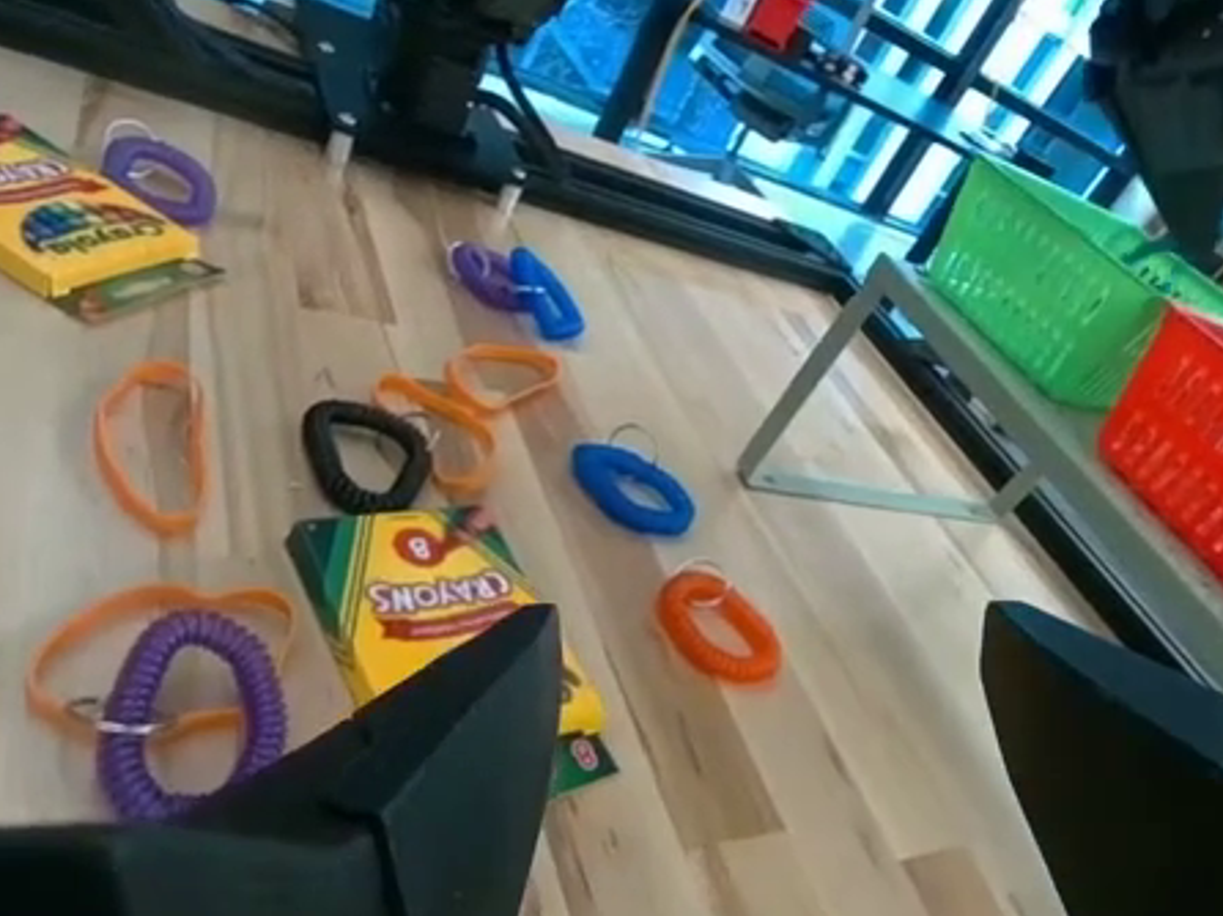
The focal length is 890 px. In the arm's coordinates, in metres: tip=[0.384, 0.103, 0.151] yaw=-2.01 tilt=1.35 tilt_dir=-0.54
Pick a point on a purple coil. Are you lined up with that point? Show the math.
Purple coil: pixel (190, 629)
Spot straight below the gripper: below the image
Error right in the image: about -0.100 m
Error up in the image: about 0.092 m
Image right, in the arm's axes = (cos(yaw), sin(yaw)) = (cos(-2.01), sin(-2.01)) = (-0.425, -0.905)
Image up, in the arm's axes = (-sin(yaw), cos(yaw)) = (0.905, -0.425)
Move = error right * image right + error up * image up = -0.100 * (-0.425, -0.905) + 0.092 * (0.905, -0.425) = (0.126, 0.051) m
New position = tip + move = (0.384, 0.103) + (0.126, 0.051) = (0.510, 0.154) m
Distance to move = sqrt(0.126^2 + 0.051^2) = 0.136 m
Lined up (within 0.02 m)? 0.136 >= 0.02, so no
